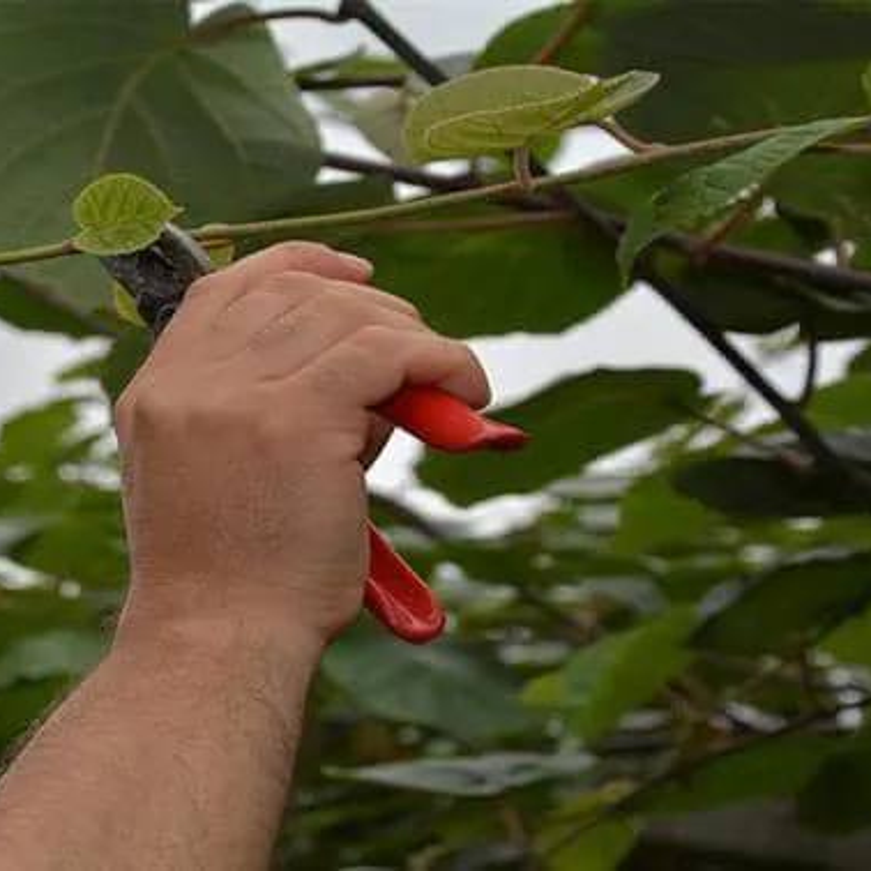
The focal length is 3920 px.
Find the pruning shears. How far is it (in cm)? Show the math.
Position in the image: (404, 409)
Edge pixels: (155, 243), (445, 616)
Apparent size = √((445 − 155)² + (616 − 243)²) = 472 px
True size ≈ 15.6 cm
Distance = focal length × true size ÷ apparent size = 3920 × 15.6 ÷ 472 = 129.6 cm
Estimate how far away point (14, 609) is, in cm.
221.5
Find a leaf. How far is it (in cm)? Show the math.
Position in the image: (494, 273)
Edge pixels: (328, 238), (623, 286)
Apparent size = √((623 − 328)² + (286 − 238)²) = 299 px
True size ≈ 13.2 cm
Distance = focal length × true size ÷ apparent size = 3920 × 13.2 ÷ 299 = 173.1 cm
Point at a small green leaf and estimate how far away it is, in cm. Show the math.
Position in the image: (567, 429)
Edge pixels: (425, 485), (697, 376)
Apparent size = √((697 − 425)² + (485 − 376)²) = 293 px
True size ≈ 13.5 cm
Distance = focal length × true size ÷ apparent size = 3920 × 13.5 ÷ 293 = 180.6 cm
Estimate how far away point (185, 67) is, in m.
1.68
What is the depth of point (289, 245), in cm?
133.3
